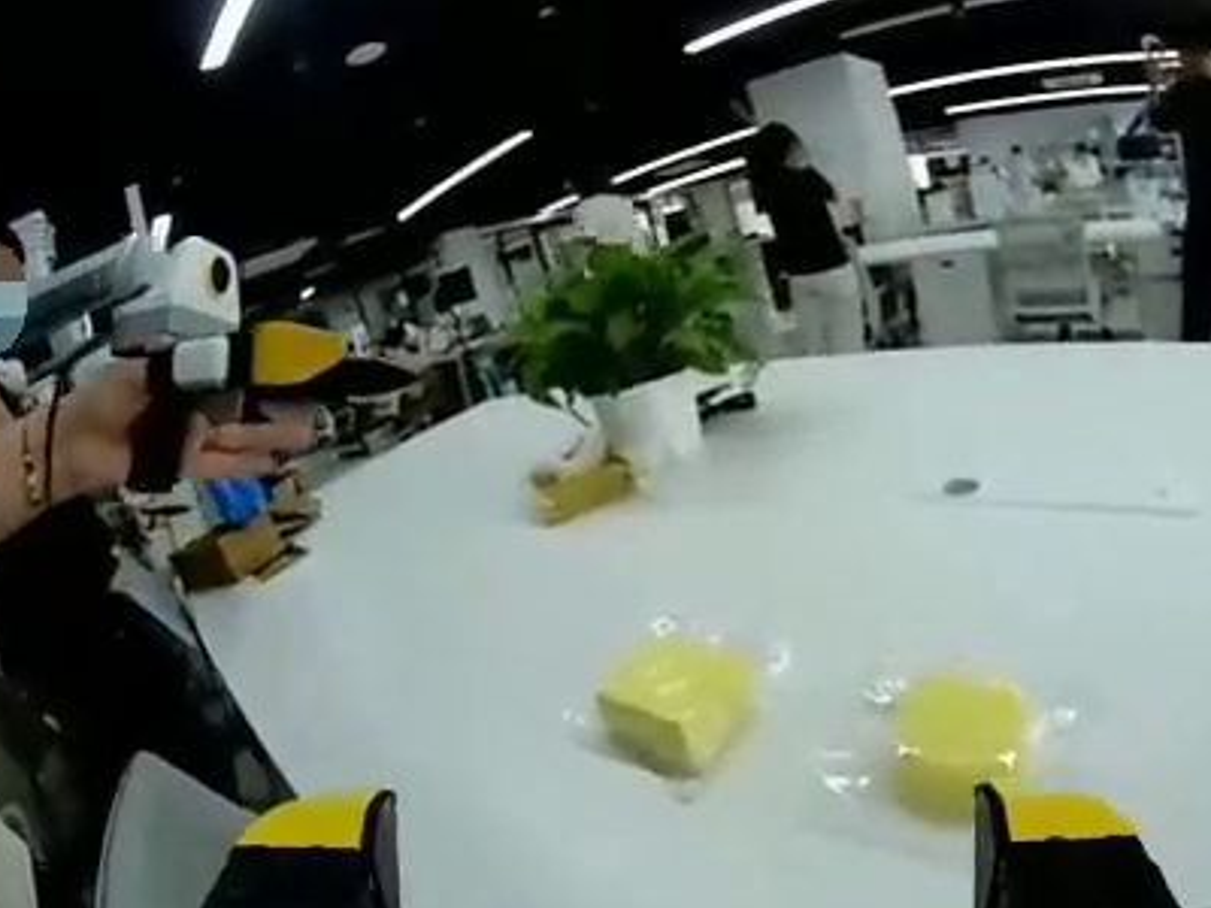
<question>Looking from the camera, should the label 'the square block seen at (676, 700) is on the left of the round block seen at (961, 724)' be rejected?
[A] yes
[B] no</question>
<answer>B</answer>
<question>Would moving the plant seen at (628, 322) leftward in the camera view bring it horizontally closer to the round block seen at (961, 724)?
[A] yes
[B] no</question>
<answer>B</answer>
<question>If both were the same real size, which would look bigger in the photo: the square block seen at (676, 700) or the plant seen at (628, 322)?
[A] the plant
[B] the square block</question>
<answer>B</answer>
